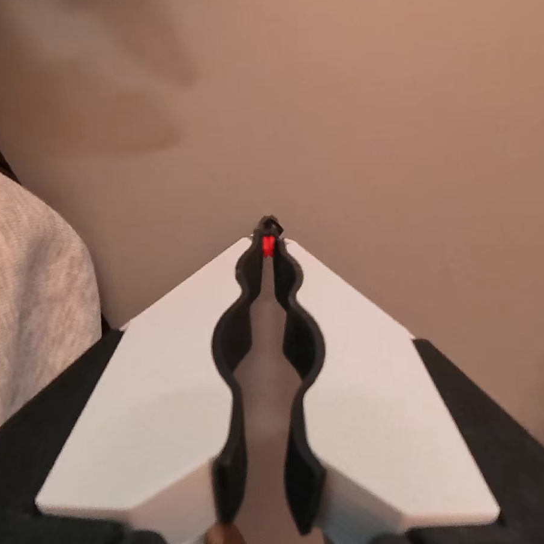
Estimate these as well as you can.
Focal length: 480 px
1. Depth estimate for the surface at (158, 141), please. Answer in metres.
0.172 m
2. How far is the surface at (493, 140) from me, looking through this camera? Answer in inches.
6.7 in
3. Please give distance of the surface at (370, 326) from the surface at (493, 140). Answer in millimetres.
110 mm
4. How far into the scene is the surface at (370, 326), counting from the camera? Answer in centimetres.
9.7 cm
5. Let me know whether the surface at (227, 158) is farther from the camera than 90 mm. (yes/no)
Yes
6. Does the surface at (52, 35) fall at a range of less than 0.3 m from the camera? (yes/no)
Yes
